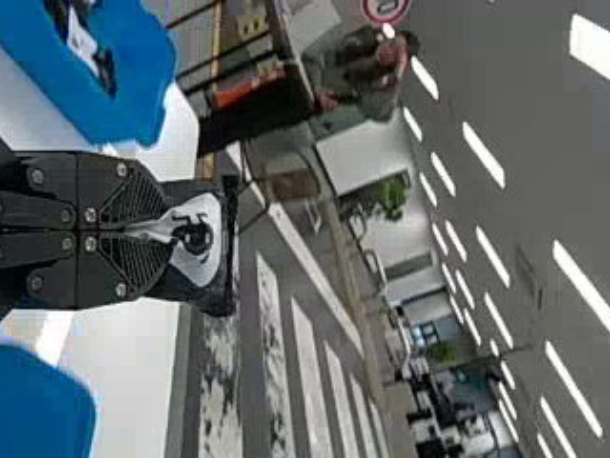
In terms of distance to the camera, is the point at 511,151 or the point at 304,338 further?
the point at 511,151

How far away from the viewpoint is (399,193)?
358.13 inches

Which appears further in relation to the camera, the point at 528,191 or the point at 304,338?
the point at 528,191

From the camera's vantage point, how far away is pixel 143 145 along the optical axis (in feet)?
1.639

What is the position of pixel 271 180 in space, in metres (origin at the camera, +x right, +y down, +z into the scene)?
(-0.221, -0.321, 2.737)

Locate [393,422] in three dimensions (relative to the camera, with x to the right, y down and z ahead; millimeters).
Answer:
(1340, 2931, 6257)

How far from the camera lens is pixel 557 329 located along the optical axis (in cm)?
494.7

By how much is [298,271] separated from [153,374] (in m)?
4.296

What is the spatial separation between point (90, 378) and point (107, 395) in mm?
27

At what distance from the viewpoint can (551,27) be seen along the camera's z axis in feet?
10.663

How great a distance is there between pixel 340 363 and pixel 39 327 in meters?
4.952

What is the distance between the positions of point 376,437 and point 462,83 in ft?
15.525

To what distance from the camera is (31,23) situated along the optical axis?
39.9cm

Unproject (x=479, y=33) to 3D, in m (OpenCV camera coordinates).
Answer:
(1.867, -2.096, 4.409)

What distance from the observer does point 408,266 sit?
29.414ft

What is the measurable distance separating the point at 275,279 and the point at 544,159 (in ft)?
9.361

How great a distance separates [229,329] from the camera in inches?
98.61

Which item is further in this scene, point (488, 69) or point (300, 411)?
point (488, 69)

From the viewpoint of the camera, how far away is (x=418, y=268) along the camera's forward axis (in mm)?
8944

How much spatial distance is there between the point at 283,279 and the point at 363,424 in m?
2.288

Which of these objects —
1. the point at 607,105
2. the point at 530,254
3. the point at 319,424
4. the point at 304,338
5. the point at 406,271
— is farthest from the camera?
the point at 406,271

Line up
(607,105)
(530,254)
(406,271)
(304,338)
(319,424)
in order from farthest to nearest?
(406,271)
(530,254)
(304,338)
(319,424)
(607,105)

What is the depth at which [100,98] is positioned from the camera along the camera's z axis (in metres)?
0.454
